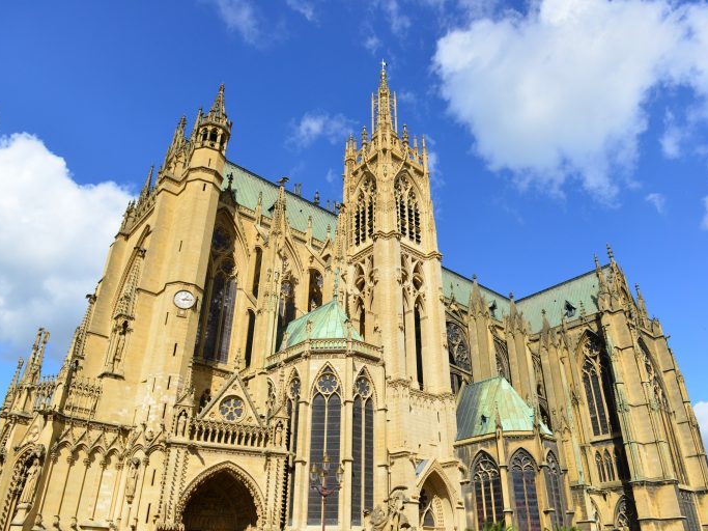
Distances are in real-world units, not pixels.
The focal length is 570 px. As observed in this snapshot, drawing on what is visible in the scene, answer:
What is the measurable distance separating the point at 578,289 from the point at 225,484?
4658cm

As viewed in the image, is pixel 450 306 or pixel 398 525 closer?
pixel 398 525

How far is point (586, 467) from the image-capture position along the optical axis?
47286mm

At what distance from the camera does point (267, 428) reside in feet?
88.5

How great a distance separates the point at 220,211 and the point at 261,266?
490 centimetres

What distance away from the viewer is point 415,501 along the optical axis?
3132 centimetres

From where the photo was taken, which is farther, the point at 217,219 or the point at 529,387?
the point at 529,387

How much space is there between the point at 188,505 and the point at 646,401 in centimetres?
3606

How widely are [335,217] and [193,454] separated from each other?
29586 mm

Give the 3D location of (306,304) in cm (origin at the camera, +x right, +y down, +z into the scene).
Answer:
(-323, 263, 3843)

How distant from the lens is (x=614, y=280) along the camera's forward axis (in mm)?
51664

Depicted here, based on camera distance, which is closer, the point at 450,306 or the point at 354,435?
the point at 354,435

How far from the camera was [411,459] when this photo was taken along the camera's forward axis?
1253 inches

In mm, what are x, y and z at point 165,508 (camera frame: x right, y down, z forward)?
(-7702, 9921, 23221)

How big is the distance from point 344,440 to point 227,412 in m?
5.93

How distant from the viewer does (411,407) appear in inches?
1370

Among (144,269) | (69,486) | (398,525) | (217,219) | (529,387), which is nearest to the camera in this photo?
(398,525)

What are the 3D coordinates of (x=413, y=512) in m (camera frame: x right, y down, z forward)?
(3.24, 13.57, 31.14)

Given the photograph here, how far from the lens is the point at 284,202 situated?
38.6m

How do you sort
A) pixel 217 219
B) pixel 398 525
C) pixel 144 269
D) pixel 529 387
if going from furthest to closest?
pixel 529 387 → pixel 217 219 → pixel 144 269 → pixel 398 525

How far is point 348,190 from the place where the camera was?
45816 millimetres

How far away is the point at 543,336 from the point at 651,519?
17129mm

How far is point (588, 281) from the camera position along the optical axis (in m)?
61.0
